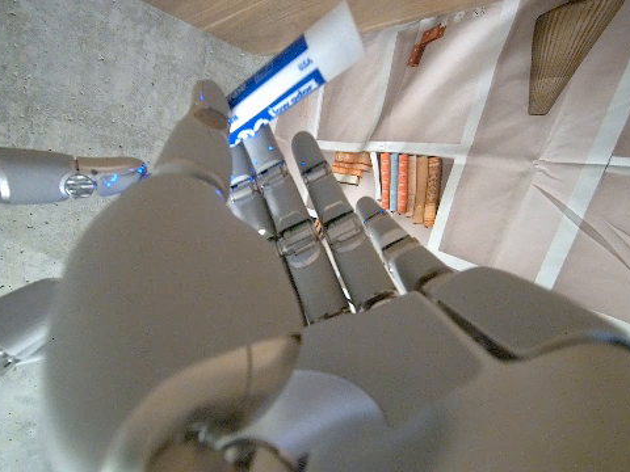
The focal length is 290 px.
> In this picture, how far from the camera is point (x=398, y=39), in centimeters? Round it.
55 cm
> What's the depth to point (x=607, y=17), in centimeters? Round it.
36 cm
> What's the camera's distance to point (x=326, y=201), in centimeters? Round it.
14 cm
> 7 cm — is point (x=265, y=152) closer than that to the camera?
nope
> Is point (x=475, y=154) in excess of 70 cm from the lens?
nope
